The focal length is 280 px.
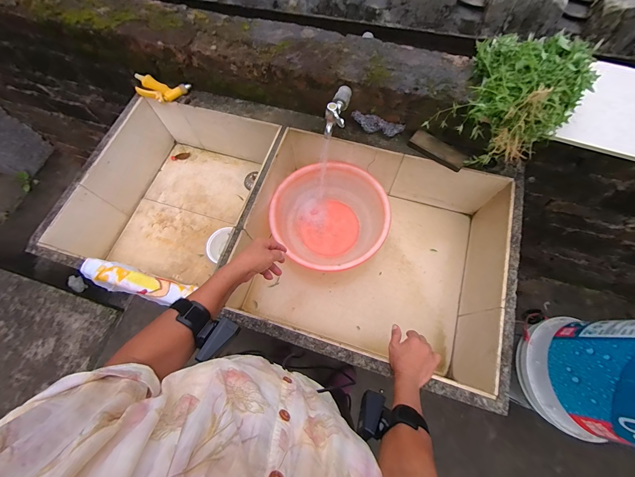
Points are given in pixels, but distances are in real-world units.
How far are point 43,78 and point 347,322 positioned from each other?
143.3cm

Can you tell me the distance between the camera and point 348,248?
84.8 centimetres

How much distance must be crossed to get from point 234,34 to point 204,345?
0.79 m

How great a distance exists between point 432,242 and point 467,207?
0.14 metres

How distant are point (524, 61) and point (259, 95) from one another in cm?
63.8

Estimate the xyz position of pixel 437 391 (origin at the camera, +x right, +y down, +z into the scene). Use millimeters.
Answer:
(233, 297, 543)

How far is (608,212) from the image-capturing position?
0.82 meters

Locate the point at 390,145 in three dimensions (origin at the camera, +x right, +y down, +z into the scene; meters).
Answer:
(0.197, -0.250, 0.758)

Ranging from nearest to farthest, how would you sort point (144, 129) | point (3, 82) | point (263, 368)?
point (263, 368) < point (144, 129) < point (3, 82)

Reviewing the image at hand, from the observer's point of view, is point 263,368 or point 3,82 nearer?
point 263,368

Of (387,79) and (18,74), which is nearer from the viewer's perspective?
(387,79)

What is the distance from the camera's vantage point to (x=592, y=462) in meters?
1.05

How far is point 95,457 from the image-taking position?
0.17 m

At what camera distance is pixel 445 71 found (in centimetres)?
68.0

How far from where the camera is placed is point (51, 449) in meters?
0.18

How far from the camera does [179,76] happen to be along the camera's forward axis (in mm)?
830

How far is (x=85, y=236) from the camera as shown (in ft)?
2.63

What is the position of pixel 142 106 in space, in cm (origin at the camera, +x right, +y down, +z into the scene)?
(-53.2, -40.0, 85.1)

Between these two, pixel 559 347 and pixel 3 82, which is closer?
pixel 559 347

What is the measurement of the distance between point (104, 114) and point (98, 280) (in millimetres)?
912

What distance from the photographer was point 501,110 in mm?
569

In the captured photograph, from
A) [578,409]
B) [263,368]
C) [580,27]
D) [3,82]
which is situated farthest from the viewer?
[3,82]

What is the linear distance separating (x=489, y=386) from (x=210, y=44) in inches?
40.85
